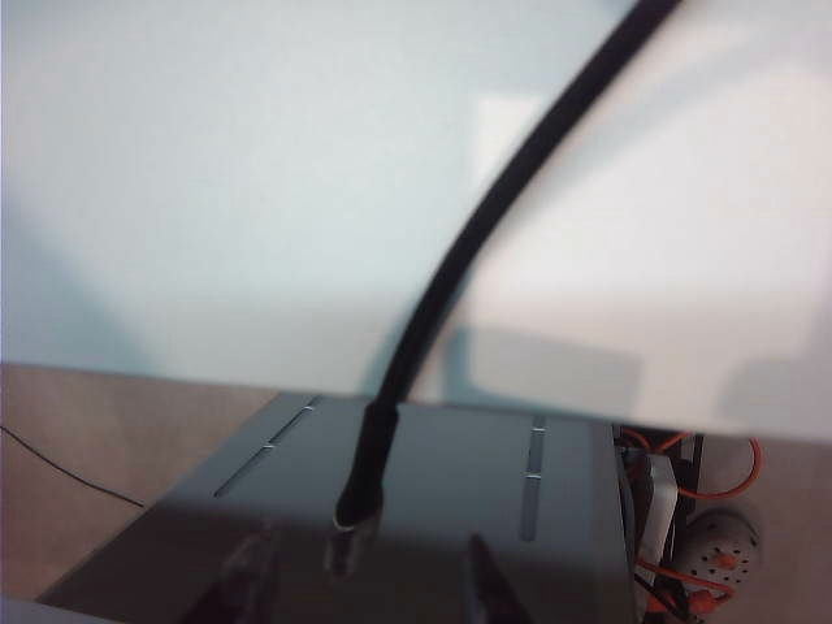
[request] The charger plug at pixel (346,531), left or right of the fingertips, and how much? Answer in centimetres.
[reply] I'd say 0.5 centimetres to the left.
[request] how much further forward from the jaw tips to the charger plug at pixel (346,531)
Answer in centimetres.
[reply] About 0.8 centimetres, forward only.
